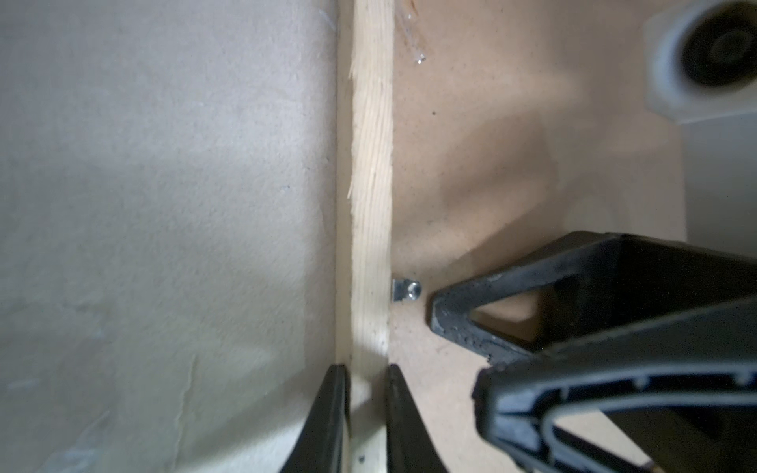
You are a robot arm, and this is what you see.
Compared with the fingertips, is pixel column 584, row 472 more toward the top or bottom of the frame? bottom
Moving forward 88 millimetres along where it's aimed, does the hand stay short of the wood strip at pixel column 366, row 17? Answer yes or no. no
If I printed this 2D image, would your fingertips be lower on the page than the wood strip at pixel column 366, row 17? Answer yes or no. yes
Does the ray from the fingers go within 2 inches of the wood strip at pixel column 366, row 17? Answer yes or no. no
